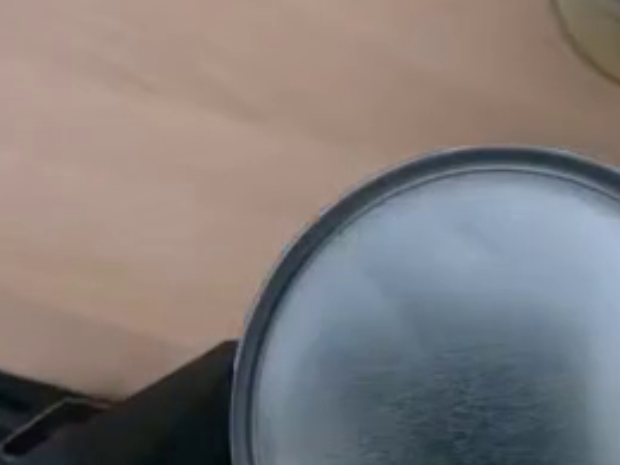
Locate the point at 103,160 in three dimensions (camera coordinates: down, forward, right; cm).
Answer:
(-2.3, 26.3, -6.5)

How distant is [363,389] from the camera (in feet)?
0.325

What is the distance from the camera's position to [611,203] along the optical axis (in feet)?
0.324

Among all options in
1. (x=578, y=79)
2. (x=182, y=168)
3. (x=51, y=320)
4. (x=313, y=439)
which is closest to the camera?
(x=313, y=439)

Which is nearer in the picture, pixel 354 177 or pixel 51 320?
pixel 354 177

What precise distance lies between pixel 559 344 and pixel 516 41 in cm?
14.2

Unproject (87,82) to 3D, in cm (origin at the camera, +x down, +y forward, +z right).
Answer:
(-4.7, 25.9, -6.9)

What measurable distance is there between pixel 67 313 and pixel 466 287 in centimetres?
21.1

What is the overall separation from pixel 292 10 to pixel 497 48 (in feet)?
0.203

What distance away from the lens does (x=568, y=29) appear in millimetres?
213

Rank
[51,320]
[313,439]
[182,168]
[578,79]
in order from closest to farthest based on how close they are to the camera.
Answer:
[313,439]
[578,79]
[182,168]
[51,320]

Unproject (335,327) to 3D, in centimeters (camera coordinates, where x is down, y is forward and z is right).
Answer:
(1.2, 10.1, 0.4)

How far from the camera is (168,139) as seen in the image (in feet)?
0.830

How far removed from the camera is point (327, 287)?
0.103m

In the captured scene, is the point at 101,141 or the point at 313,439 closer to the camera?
the point at 313,439

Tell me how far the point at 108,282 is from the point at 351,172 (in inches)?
3.67

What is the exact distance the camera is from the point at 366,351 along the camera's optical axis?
0.100m

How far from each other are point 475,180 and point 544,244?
13mm

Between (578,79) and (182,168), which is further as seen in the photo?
(182,168)

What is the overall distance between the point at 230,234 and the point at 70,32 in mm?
81

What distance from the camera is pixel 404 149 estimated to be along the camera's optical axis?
232 millimetres

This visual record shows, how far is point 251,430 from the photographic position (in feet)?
0.322

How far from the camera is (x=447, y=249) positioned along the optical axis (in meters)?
0.102
